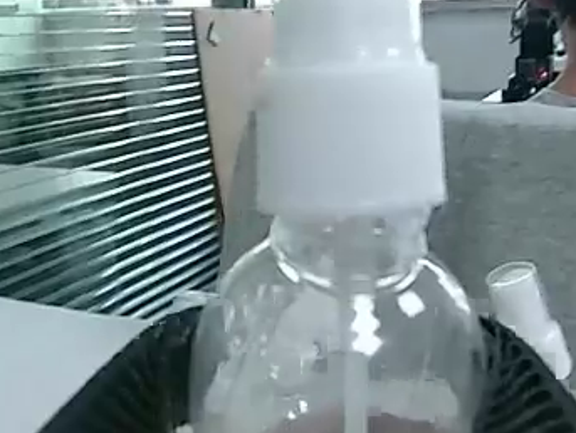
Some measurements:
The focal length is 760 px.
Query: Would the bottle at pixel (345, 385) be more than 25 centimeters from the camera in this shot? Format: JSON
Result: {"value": false}
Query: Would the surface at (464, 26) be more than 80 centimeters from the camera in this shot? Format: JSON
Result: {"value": true}
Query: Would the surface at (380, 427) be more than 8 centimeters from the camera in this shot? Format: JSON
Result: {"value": true}
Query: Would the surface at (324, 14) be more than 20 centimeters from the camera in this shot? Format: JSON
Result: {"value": false}
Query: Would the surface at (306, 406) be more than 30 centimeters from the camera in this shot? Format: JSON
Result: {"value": false}
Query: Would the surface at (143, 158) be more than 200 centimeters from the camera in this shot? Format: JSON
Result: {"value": false}
